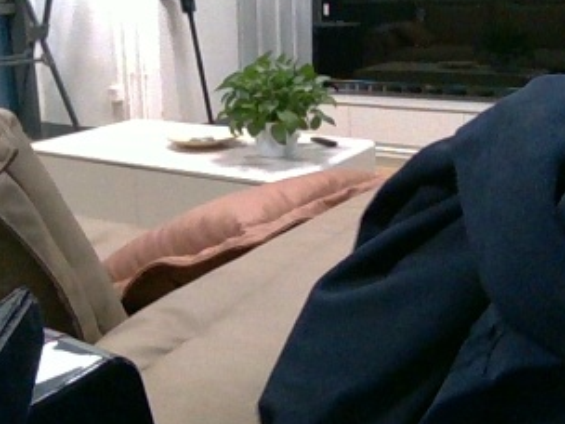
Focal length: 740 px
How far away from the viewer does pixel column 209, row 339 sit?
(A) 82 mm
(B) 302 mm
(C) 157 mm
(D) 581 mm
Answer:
D
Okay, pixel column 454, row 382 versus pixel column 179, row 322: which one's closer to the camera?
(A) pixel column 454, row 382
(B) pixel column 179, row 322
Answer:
A
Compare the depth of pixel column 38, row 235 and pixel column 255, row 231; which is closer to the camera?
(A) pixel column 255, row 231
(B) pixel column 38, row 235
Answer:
B
